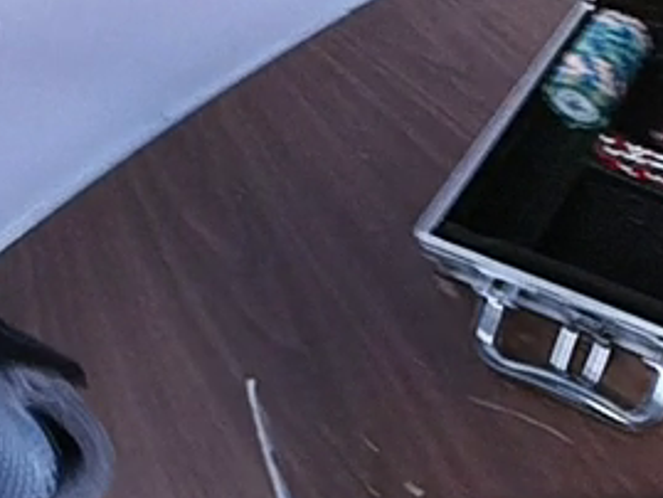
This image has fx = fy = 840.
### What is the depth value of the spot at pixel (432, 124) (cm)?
53.4cm

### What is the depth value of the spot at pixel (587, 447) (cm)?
37.2cm

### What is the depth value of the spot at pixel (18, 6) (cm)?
59.9cm

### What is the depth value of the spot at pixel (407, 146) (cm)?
53.0cm

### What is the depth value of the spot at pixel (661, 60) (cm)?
47.5cm

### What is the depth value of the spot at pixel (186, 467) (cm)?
44.8cm

